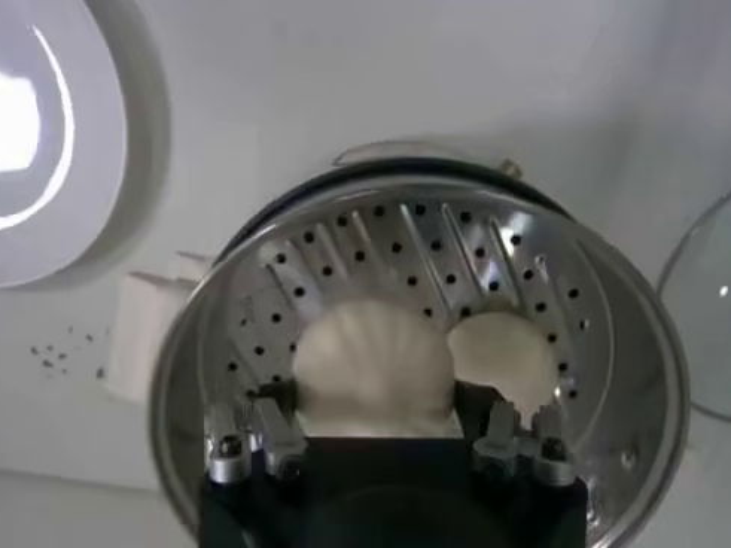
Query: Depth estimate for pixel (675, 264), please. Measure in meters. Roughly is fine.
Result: 0.46 m
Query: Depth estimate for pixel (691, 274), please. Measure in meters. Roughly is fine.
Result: 0.47 m
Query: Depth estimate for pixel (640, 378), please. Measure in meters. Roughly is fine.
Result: 0.30 m
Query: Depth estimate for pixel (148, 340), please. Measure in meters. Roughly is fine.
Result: 0.27 m
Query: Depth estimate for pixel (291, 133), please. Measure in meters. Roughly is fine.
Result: 0.42 m
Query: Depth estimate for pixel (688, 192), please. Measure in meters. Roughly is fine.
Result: 0.44 m
